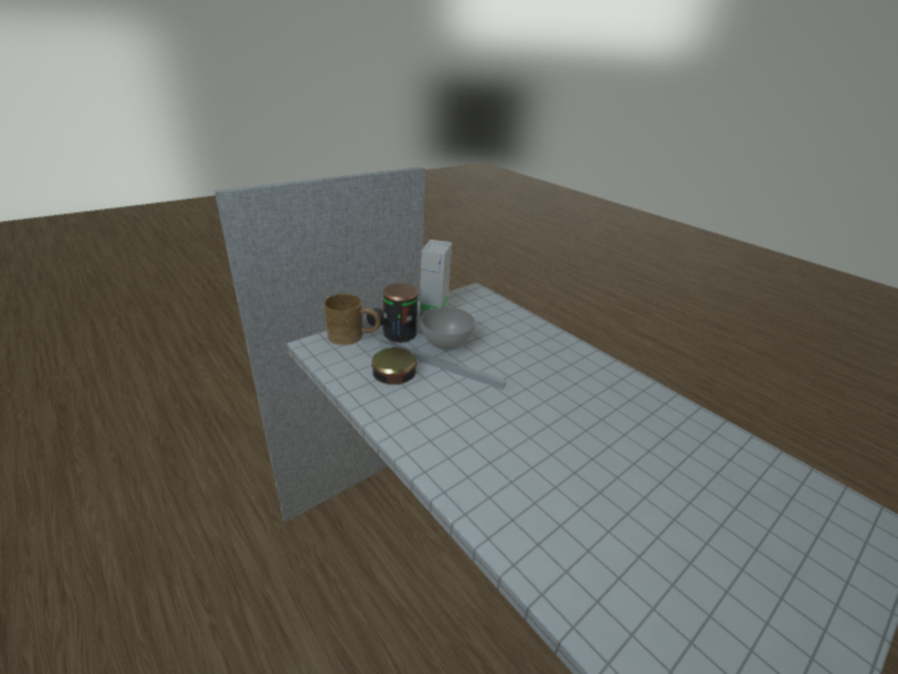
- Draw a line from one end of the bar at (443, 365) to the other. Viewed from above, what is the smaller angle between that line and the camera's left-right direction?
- 26 degrees
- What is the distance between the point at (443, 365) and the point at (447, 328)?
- 0.134 meters
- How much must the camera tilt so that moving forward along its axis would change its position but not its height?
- 32 degrees
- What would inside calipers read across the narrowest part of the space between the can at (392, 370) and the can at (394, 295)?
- 0.061 meters
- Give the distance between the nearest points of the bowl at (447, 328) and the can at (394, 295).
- 0.012 meters
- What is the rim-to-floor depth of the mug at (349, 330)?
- 0.079 meters
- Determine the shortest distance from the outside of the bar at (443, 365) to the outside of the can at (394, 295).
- 0.018 meters
